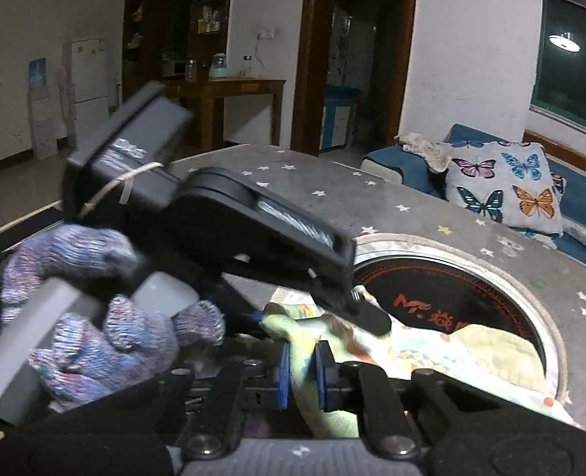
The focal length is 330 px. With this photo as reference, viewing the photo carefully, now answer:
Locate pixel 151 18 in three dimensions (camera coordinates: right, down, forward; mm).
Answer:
(-1893, -2983, 3389)

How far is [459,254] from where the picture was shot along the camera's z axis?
41.7cm

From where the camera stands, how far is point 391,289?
0.344 meters

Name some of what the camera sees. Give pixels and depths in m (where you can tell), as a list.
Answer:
- round black heater plate (456,299): 0.335 m
- patterned cloth (350,347)
- butterfly cushion (505,183): 1.312 m
- table (456,214): 0.538 m

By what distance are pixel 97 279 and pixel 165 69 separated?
4.785m

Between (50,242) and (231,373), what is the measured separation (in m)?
0.107

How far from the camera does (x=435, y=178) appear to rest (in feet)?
5.110

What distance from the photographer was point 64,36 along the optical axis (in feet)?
9.467

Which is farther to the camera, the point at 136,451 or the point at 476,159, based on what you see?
the point at 476,159

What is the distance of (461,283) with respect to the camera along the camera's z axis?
36.2 cm

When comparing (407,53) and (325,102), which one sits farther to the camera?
(325,102)

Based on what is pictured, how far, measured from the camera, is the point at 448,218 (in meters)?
0.520

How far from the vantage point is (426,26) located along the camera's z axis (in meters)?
1.648

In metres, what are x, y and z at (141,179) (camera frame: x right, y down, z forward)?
(-0.069, -0.028, 0.138)

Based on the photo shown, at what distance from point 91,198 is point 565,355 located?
1.412ft

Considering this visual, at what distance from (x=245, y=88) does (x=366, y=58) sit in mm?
2157

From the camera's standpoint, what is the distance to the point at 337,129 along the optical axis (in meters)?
3.457

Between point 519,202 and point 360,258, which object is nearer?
point 360,258
